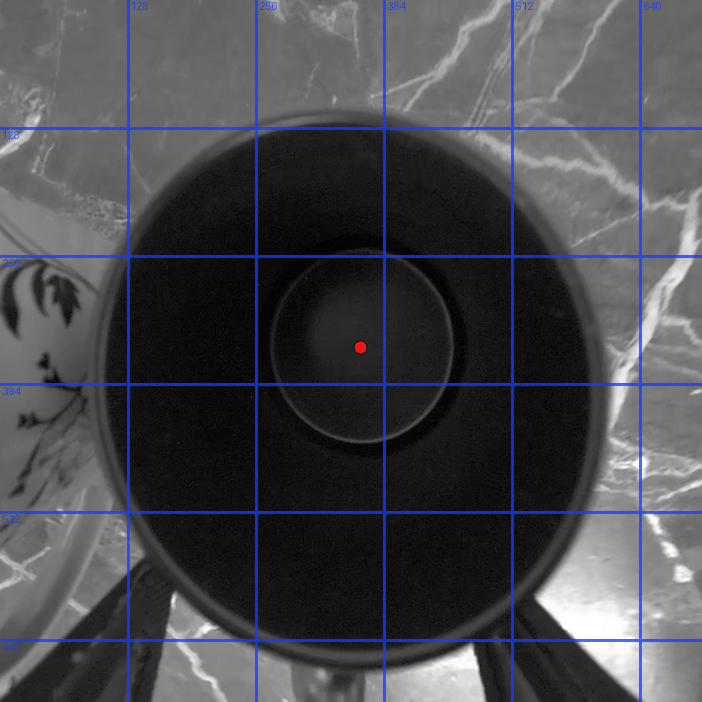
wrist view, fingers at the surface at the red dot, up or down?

up

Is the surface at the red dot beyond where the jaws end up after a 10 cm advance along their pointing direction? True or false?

false

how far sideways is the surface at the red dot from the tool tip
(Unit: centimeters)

right by 1.8

